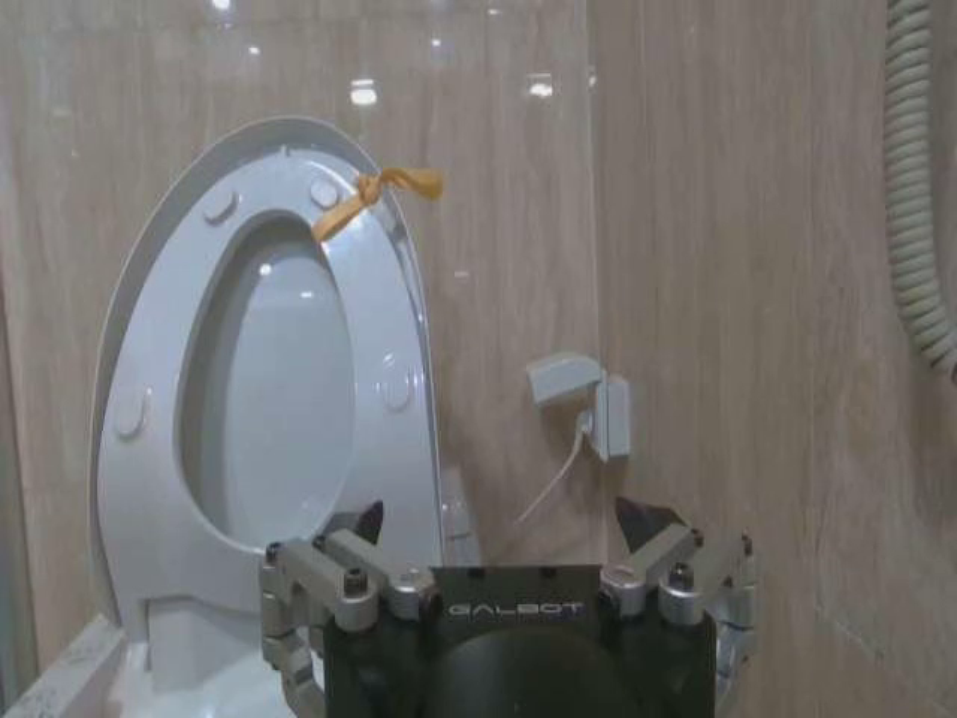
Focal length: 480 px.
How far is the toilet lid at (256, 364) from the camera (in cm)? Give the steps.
Physical size ≈ 37.8 cm
Edges: (97, 376), (427, 352)
Size in the image = √((427 − 97)² + (376 − 352)²) = 331 px
Distance = focal length × physical size ÷ size in the image = 480 × 37.8 ÷ 331 = 54.8 cm
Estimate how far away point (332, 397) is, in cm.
58.9
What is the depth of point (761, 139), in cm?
41.2
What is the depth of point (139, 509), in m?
0.514
